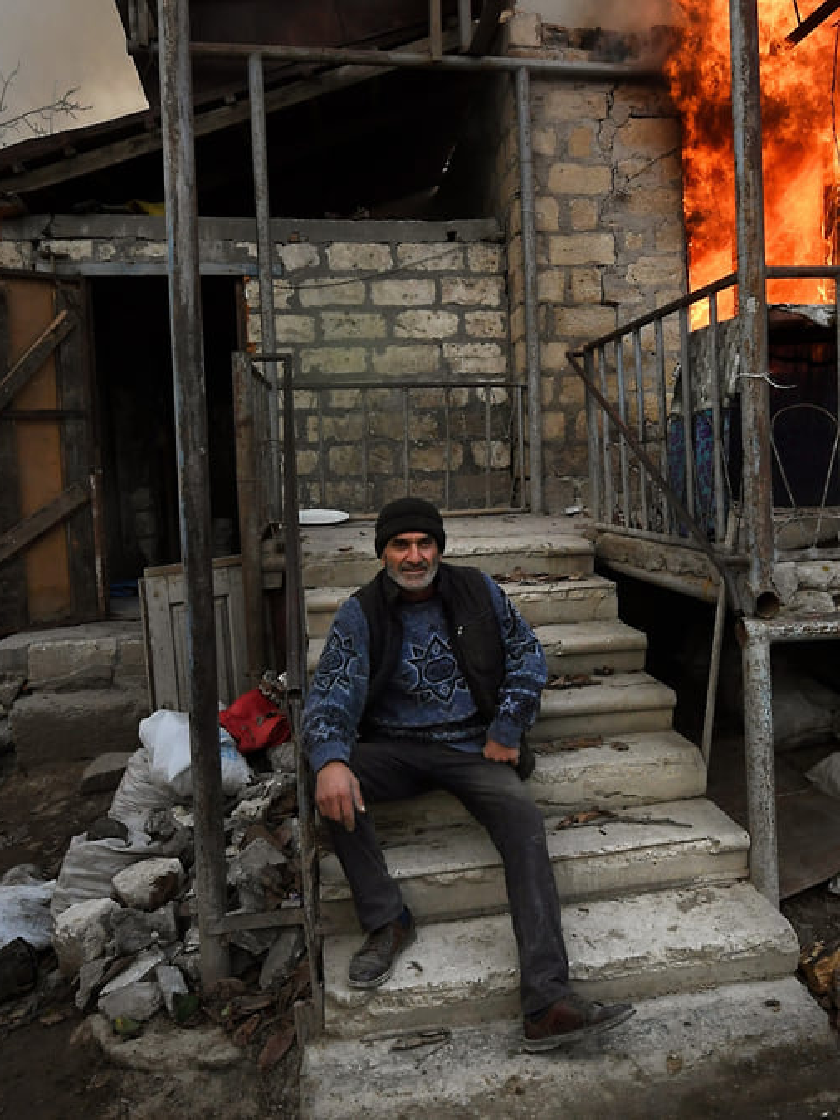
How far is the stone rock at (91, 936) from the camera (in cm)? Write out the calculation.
Opposite edges: (73, 904), (73, 975)
Actual span ≈ 31.2 cm
Span in pixels = 975 - 904 = 71 px
Focal length ≈ 940 px
Distance = focal length · actual span / span in pixels = 940 · 31.2 / 71 = 413.1 cm
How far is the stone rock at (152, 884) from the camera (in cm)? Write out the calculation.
Opposite edges: (110, 881), (183, 880)
Actual span ≈ 34.1 cm
Span in pixels = √((183 - 110)² + (881 - 880)²) = 73 px
Distance = focal length · actual span / span in pixels = 940 · 34.1 / 73 = 439.1 cm
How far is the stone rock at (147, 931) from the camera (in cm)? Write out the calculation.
Opposite edges: (111, 932), (176, 932)
Actual span ≈ 28.9 cm
Span in pixels = 176 - 111 = 65 px
Distance = focal length · actual span / span in pixels = 940 · 28.9 / 65 = 417.9 cm
